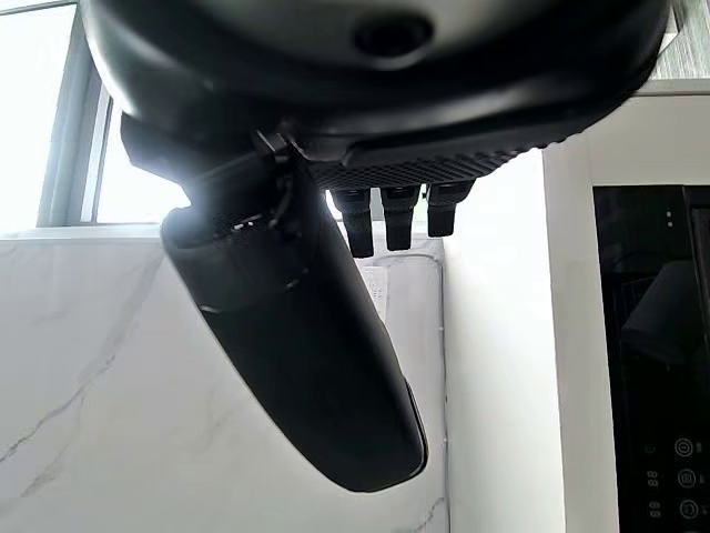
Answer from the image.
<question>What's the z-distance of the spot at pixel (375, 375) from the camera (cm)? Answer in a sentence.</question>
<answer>The spot at pixel (375, 375) lies at roughly 8.0 centimeters from the camera.</answer>
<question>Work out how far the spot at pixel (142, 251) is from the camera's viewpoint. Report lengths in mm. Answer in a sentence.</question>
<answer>The spot at pixel (142, 251) lies at roughly 746 millimeters from the camera.</answer>
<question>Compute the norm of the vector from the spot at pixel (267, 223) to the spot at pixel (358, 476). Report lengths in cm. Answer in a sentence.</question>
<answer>Between the spot at pixel (267, 223) and the spot at pixel (358, 476), the distance is 7.4 centimeters.</answer>
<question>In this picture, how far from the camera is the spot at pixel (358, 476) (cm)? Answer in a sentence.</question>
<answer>The depth of the spot at pixel (358, 476) is 9.1 centimeters.</answer>
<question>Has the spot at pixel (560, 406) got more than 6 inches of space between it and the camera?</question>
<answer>Yes.</answer>
